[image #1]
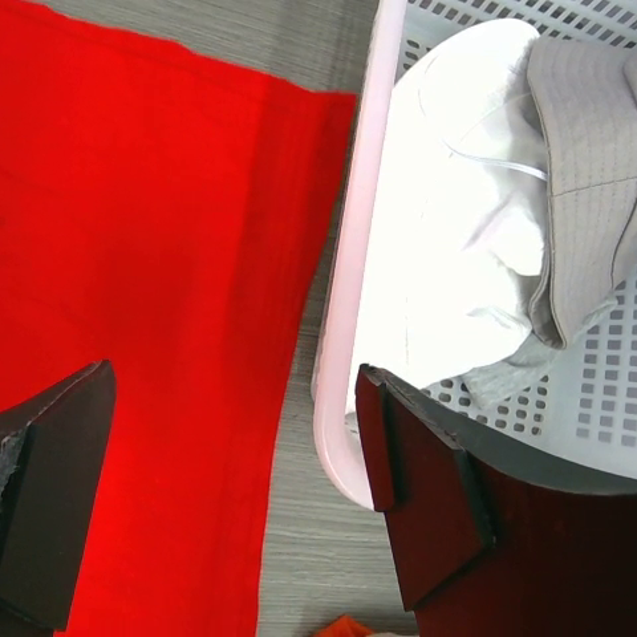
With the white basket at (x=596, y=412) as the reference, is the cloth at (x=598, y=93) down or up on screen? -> up
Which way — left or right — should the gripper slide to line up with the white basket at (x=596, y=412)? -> right
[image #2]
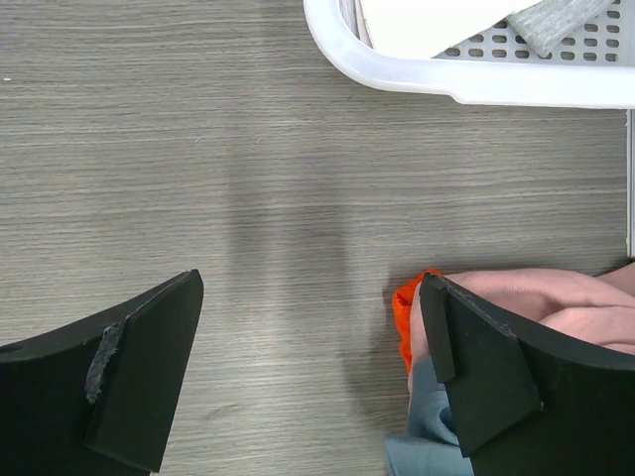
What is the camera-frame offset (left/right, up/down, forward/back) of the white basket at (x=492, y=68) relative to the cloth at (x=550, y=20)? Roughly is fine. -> left by 7 cm / down by 7 cm / back by 8 cm
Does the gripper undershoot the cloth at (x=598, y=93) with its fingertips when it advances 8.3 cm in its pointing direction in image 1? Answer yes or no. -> yes
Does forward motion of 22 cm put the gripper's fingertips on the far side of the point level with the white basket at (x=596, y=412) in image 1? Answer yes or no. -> yes
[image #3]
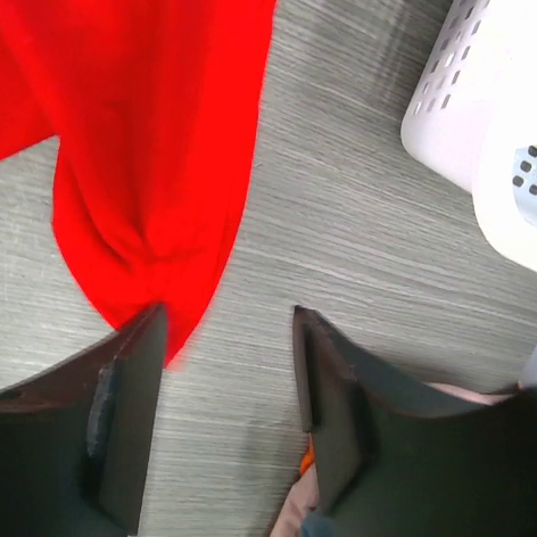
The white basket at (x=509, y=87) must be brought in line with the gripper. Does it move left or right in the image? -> left
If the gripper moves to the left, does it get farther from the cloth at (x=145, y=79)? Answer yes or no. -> no
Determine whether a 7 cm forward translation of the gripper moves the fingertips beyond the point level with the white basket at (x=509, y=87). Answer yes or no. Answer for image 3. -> yes
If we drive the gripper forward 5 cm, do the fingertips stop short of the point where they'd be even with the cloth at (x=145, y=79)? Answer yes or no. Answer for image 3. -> yes
